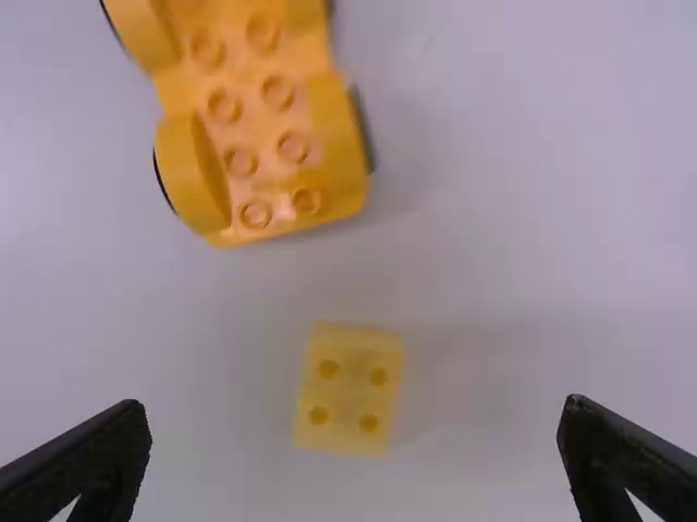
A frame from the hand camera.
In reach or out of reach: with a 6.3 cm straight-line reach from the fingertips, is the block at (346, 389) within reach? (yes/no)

yes

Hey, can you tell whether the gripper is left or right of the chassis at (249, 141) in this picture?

right

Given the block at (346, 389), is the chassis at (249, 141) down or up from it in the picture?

up

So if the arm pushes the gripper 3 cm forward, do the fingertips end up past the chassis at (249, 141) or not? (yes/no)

no

